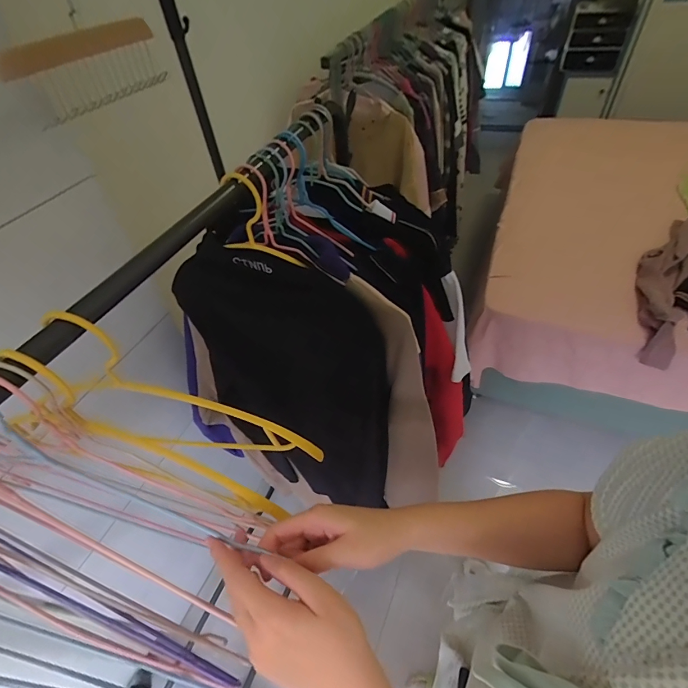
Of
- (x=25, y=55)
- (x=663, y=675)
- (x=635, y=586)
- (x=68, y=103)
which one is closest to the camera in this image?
(x=663, y=675)

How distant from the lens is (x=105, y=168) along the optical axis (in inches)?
26.15

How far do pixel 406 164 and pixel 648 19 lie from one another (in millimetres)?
1496

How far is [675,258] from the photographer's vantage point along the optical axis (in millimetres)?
1232

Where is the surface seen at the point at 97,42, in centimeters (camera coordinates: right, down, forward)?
(-36.1, -44.0, 56.7)

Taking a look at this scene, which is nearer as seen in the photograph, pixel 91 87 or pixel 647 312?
pixel 91 87

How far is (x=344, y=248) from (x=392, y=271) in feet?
0.263

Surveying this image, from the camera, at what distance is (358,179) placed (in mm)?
629

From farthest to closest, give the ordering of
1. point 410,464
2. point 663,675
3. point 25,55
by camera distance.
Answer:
point 410,464, point 25,55, point 663,675

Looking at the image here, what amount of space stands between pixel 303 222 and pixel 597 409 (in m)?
1.395

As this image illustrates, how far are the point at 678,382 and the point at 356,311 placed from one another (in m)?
1.157

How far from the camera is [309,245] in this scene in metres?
0.542

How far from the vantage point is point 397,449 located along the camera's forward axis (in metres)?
0.666

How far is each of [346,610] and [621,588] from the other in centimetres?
17.6

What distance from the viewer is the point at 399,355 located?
1.818ft

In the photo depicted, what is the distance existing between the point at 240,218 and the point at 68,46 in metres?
0.307

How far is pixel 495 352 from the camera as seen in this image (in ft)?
4.469

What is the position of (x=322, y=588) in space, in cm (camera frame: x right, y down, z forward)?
(-1.6, 17.4, 26.4)

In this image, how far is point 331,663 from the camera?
0.242 metres

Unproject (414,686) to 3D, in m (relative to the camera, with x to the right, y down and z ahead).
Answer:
(0.193, 0.943, 1.017)

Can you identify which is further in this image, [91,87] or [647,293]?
[647,293]

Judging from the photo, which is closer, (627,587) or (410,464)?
(627,587)

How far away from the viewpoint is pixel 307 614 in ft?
0.826
